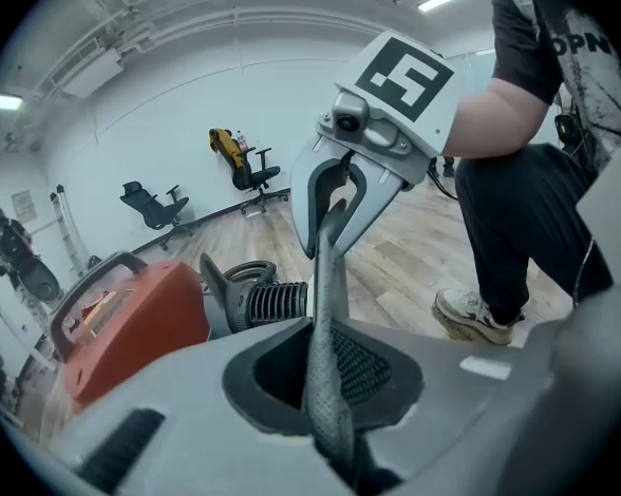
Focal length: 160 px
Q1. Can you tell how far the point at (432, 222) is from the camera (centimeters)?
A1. 90.4 centimeters

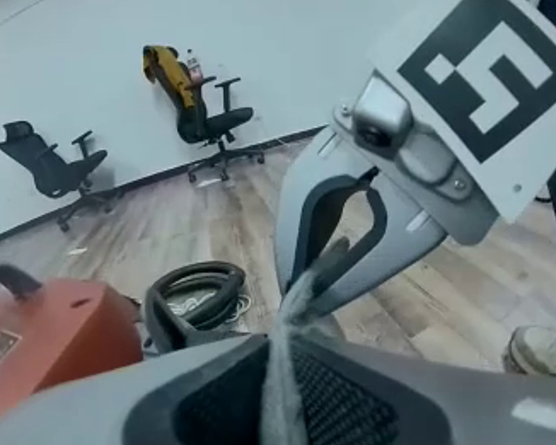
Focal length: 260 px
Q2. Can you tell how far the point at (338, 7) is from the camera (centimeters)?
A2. 222.5 centimeters

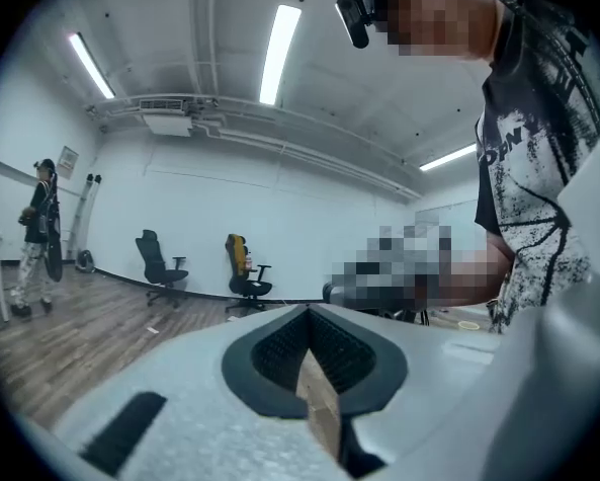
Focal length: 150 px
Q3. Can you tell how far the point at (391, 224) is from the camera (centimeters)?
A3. 372.0 centimeters

